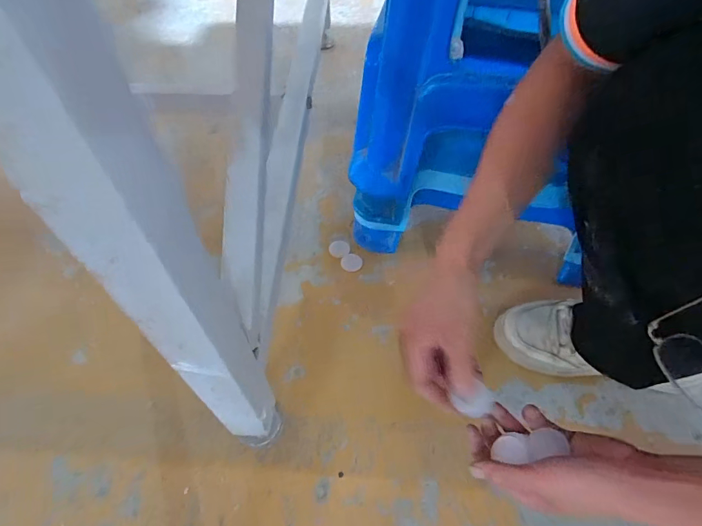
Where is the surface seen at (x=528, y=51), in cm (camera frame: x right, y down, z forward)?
(29.3, -35.0, 67.5)

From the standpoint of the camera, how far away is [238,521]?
0.426 m

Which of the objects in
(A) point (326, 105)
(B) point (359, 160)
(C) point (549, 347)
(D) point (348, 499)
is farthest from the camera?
(A) point (326, 105)

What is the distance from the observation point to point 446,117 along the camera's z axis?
1.415 feet

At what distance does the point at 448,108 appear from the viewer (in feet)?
1.392

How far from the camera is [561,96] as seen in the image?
1.051 feet

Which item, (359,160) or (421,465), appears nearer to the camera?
(421,465)

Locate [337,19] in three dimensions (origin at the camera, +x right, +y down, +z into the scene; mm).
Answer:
(-37, -680, 1134)

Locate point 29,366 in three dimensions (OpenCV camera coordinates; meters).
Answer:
(-0.415, 0.134, 0.525)

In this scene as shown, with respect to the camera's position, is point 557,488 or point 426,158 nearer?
point 557,488

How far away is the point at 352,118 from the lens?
0.849m

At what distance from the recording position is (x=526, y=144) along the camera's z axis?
337 millimetres

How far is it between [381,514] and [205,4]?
1.357 meters

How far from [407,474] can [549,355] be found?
220mm

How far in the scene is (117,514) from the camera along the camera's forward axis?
0.440 metres

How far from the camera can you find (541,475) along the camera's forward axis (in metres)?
0.322

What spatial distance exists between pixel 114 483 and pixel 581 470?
47.2 centimetres

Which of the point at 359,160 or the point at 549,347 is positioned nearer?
the point at 549,347

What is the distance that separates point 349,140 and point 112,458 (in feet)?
2.120

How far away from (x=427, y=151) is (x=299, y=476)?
39.6 centimetres

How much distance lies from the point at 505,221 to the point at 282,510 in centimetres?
37.3

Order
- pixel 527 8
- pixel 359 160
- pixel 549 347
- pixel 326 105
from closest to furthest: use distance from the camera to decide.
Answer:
1. pixel 549 347
2. pixel 359 160
3. pixel 527 8
4. pixel 326 105

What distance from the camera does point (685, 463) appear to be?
28.7cm
